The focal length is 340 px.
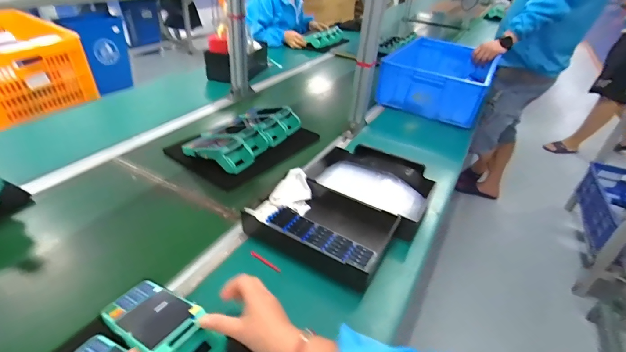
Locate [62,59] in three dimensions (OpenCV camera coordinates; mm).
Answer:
(-1064, -494, 1436)

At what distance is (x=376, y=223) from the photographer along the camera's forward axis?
65.9cm

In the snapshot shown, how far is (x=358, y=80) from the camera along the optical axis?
923 millimetres

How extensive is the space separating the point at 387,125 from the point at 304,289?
2.549 ft

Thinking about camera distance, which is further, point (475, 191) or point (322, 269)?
point (475, 191)

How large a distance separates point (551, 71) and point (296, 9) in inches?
48.44

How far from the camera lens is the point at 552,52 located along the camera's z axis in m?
1.426

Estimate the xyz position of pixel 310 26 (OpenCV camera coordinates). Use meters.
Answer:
(-0.017, -0.895, 2.026)

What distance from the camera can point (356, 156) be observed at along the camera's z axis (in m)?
0.788

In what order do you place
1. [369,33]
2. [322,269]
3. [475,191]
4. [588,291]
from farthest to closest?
[475,191]
[588,291]
[369,33]
[322,269]

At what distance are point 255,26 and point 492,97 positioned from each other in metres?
1.214

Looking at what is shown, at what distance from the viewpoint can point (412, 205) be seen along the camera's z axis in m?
0.696

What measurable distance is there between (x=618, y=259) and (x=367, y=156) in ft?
4.145

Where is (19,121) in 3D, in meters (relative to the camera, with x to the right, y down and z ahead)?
(-1.179, -0.218, 1.356)

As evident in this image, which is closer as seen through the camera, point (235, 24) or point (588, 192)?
point (235, 24)

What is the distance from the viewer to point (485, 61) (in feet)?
4.456

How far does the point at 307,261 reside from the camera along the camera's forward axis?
1.903ft

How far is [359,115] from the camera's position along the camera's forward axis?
3.170 feet

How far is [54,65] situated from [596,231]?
93.99 inches

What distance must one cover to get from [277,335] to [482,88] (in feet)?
3.076

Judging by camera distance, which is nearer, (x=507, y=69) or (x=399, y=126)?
(x=399, y=126)

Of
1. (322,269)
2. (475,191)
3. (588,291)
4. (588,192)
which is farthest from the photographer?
(475,191)

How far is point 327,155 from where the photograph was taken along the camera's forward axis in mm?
806
